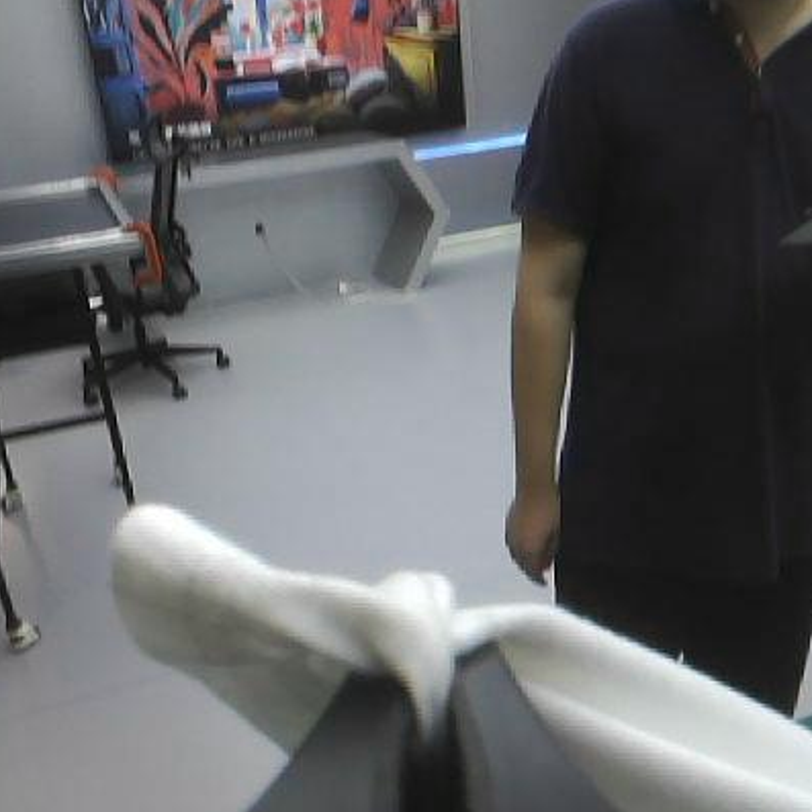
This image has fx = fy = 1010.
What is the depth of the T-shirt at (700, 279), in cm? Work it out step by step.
True size ~ 59.8 cm
Edge pixels: (663, 570), (732, 33)
Size in the image = sqrt((732 - 663)**2 + (570 - 33)**2) = 541 px
Depth = focal length * true size / size in the image = 1010 * 59.8 / 541 = 111.6 cm
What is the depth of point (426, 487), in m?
2.972
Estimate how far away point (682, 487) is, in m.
1.175
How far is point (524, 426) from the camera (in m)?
1.189
